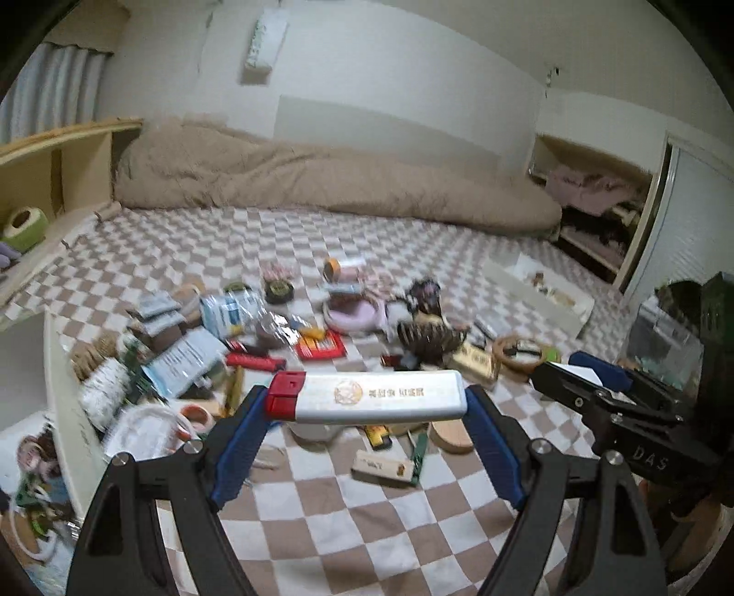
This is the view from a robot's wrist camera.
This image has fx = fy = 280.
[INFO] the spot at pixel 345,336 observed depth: 41.3 centimetres
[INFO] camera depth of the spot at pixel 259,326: 36.0 centimetres
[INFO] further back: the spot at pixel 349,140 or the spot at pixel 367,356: The spot at pixel 349,140
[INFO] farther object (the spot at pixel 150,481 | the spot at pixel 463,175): The spot at pixel 463,175
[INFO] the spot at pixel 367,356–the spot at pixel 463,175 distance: 104.0 centimetres
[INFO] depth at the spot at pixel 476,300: 59.3 centimetres
